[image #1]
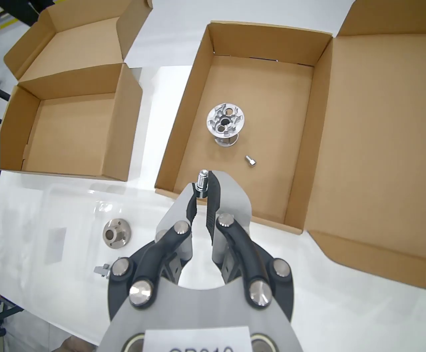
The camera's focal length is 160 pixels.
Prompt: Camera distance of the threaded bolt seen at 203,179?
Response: 12.0 centimetres

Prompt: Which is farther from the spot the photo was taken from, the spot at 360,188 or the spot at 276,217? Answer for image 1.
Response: the spot at 276,217

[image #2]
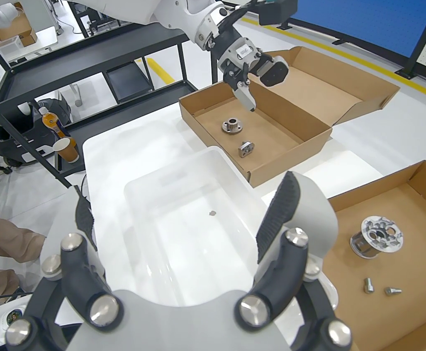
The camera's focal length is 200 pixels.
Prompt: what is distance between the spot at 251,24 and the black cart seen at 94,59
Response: 234.2 centimetres

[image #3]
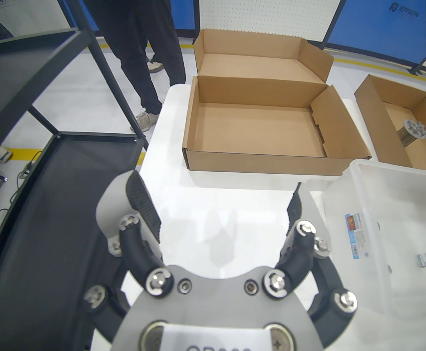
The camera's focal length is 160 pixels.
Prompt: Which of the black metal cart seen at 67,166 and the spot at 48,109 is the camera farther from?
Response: the spot at 48,109

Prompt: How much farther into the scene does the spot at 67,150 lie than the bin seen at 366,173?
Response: 34.9 centimetres

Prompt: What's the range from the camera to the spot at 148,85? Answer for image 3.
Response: 92.0 centimetres

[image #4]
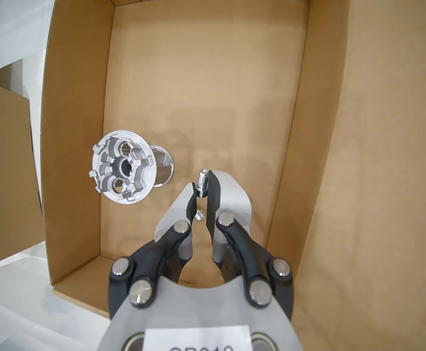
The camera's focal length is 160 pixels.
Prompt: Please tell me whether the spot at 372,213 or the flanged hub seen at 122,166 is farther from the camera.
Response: the flanged hub seen at 122,166

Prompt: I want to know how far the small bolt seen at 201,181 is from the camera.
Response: 11.9 centimetres

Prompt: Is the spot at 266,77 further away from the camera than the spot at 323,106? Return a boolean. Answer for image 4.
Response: true

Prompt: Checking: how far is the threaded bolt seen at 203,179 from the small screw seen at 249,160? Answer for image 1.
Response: 17.7 centimetres

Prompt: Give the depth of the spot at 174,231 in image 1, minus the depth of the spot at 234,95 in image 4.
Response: -6.8 centimetres

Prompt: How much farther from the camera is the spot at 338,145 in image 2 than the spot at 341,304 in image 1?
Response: 24.4 centimetres

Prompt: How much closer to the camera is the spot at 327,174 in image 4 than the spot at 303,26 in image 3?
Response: 144.8 centimetres

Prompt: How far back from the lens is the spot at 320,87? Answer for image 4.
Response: 10.2 centimetres

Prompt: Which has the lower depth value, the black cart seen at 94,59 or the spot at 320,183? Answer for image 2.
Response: the spot at 320,183

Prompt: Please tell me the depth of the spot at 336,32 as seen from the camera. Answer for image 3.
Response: 160.5 centimetres

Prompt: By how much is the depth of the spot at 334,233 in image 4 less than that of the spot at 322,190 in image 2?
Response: 32.5 centimetres

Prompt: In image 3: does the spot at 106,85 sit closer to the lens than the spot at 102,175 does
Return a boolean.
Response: false

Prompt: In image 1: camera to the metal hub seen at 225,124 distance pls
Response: 25.0 centimetres

